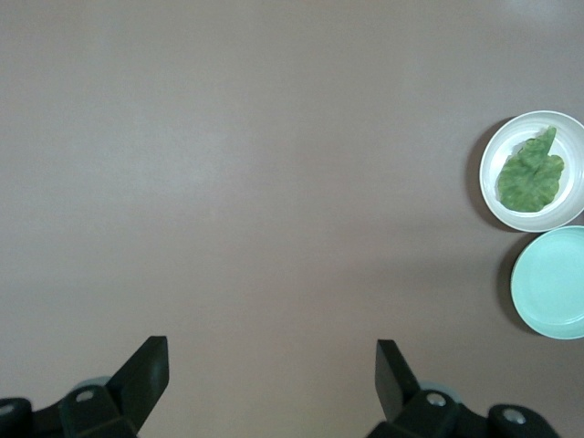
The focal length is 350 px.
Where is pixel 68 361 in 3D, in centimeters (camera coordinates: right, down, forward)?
(-41.3, 25.4, 64.0)

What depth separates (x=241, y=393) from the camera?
64.5cm

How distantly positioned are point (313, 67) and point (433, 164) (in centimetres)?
26.0

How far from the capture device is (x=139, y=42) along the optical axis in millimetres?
580

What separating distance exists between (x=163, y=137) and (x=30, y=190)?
0.826 ft

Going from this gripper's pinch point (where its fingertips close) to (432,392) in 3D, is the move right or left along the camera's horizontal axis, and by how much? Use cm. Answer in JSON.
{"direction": "right", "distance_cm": 5.2}

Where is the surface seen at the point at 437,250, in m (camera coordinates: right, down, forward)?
(0.249, 0.048, 0.615)

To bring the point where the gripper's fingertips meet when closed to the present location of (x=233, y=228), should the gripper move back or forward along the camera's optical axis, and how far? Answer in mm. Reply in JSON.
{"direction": "forward", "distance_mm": 448}

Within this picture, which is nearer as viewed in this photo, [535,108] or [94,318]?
[535,108]

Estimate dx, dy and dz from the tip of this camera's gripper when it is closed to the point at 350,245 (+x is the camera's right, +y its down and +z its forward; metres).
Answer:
(0.107, -0.024, 0.451)

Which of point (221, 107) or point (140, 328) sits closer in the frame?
point (221, 107)

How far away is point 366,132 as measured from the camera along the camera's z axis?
0.594 meters

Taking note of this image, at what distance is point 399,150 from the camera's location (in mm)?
597

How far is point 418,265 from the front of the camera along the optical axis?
2.029 ft

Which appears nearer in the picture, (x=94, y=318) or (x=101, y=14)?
(x=101, y=14)

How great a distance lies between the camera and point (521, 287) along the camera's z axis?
612 millimetres

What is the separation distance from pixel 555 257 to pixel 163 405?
74.8 cm

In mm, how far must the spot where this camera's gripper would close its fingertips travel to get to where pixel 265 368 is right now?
518

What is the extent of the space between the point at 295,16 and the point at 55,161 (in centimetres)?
47.3

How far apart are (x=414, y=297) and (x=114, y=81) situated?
633 mm

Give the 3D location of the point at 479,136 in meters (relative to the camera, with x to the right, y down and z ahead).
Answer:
(0.312, -0.146, 0.593)

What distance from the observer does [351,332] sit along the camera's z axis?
63.1 cm

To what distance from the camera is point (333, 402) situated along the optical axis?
64.6cm

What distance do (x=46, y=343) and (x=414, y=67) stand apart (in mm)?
808

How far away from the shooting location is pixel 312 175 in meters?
0.602
